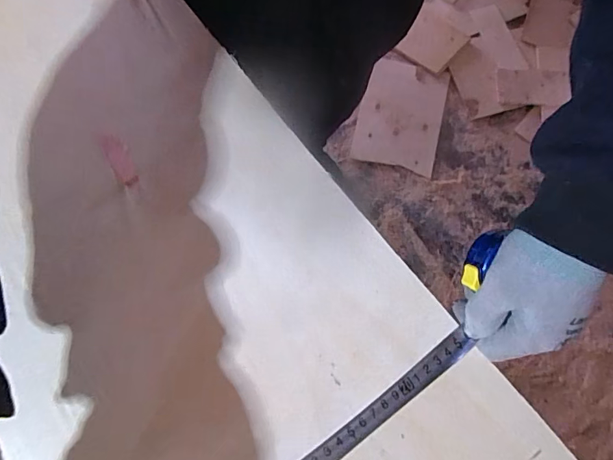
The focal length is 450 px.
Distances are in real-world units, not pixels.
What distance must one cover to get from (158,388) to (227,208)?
143 millimetres

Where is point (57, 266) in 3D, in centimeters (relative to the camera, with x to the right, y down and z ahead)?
(-18.9, 2.6, 36.4)

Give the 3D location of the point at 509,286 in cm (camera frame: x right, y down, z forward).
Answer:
(13.2, 3.6, 28.9)

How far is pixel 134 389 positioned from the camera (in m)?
0.34

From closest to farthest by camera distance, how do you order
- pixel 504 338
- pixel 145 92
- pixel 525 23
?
1. pixel 504 338
2. pixel 145 92
3. pixel 525 23

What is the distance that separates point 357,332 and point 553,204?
0.543 ft

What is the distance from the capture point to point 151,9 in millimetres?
435

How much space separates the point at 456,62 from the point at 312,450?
140.7cm

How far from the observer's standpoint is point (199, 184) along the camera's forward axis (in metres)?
0.38

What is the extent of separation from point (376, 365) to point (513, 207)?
112.0 centimetres

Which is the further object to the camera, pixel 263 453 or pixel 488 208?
pixel 488 208

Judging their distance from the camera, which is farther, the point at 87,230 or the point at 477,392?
the point at 87,230

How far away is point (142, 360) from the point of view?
352 mm

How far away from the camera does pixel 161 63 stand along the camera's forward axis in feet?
1.39

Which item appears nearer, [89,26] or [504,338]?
[504,338]

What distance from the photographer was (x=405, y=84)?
4.549 ft

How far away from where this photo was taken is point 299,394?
0.33m

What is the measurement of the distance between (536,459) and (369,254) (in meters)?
0.18

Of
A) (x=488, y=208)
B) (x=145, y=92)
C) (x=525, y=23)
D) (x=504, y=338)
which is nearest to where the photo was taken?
(x=504, y=338)

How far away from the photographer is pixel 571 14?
150.9 centimetres

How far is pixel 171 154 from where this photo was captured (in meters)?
0.39

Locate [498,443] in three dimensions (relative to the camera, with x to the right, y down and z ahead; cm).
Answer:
(13.6, 15.0, 31.9)

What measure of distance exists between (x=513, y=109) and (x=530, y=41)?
30.6cm
